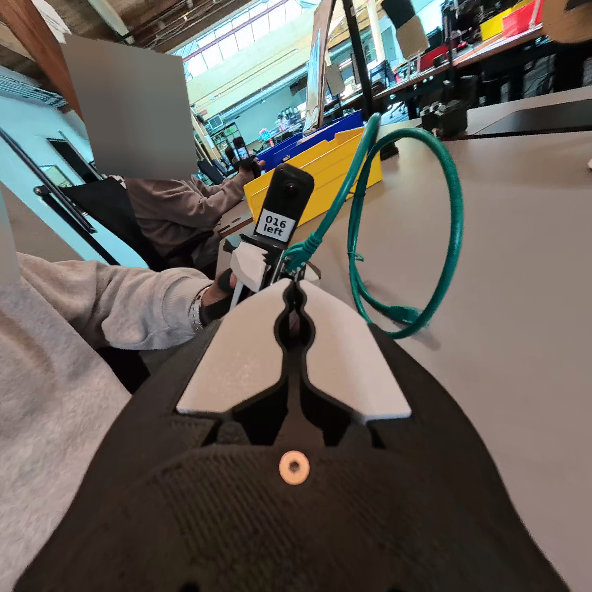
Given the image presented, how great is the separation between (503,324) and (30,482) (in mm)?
375

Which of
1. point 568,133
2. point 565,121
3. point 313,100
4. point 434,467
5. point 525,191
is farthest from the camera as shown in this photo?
point 313,100

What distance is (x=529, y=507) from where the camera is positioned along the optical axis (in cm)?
11.3

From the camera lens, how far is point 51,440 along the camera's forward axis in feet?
0.726

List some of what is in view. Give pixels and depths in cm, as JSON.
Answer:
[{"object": "blue bin", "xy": [307, 137], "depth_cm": 81.2}]

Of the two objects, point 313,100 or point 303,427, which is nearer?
point 303,427

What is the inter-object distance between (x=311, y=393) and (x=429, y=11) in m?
7.076

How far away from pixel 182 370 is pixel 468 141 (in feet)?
2.095

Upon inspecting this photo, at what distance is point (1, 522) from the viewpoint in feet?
0.536

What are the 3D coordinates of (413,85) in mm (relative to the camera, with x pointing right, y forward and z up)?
(1068, 2248, 1905)

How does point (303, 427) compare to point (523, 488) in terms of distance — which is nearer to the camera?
point (523, 488)

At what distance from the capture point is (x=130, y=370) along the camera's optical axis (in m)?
0.427

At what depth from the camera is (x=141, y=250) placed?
1.112m

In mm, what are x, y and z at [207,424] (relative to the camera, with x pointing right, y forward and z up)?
(-22, 62, -32)

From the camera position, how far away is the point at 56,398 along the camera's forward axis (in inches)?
10.15

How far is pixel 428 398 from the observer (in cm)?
6.9

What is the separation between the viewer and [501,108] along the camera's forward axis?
1.795 feet

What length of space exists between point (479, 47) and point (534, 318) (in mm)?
2551
